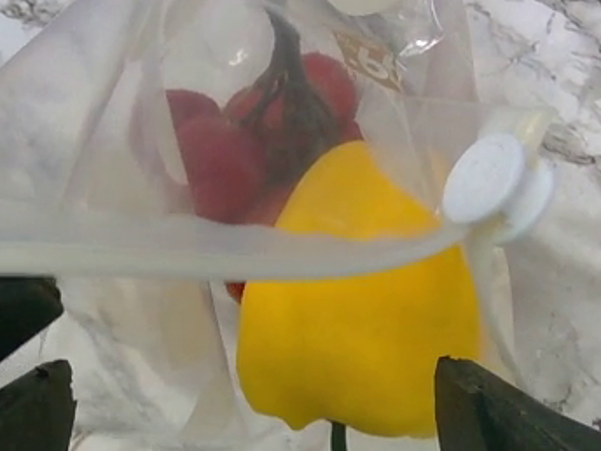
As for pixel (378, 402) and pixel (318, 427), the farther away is pixel (318, 427).
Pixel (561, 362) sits 28 cm from the camera.
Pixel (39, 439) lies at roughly 12 cm from the camera.
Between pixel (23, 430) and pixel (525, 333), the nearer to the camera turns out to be pixel (23, 430).
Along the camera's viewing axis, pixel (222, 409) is 35 cm out.
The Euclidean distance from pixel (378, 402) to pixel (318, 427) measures 15 cm.
